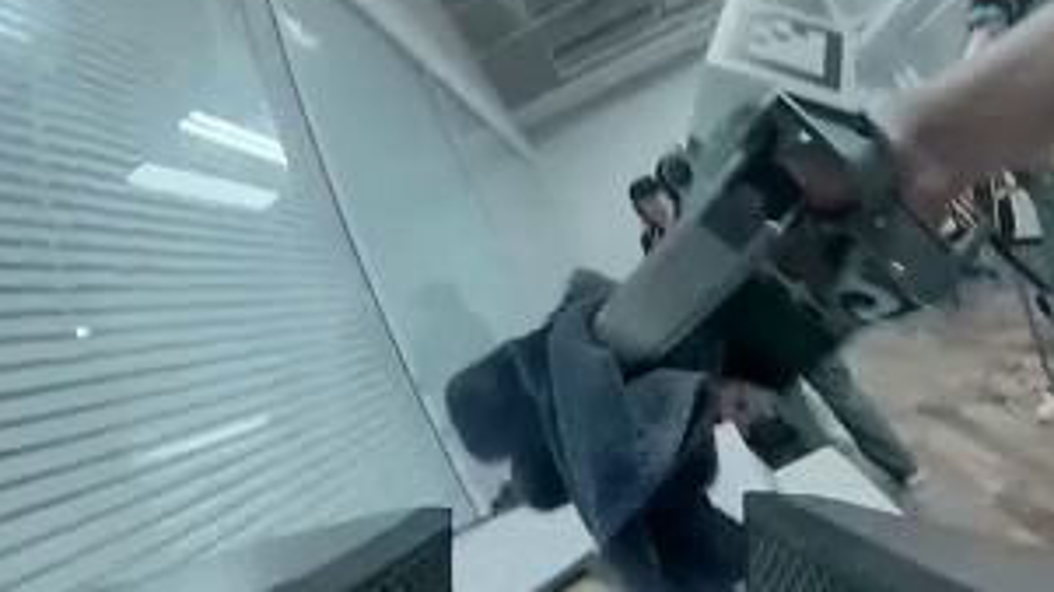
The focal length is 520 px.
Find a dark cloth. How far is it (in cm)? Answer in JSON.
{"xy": [618, 443], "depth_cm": 17.5}
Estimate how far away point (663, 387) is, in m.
0.18
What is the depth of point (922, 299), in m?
0.19
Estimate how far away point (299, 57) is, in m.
1.07
